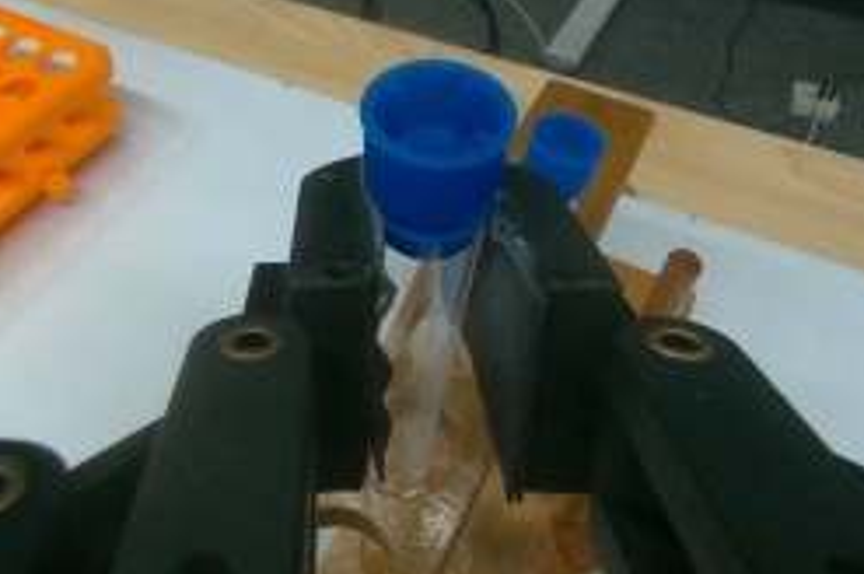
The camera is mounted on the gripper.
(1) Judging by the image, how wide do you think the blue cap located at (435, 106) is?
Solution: 1.3 centimeters
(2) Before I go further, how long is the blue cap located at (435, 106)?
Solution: 2.0 centimeters
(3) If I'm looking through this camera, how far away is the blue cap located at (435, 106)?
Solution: 7.5 centimeters
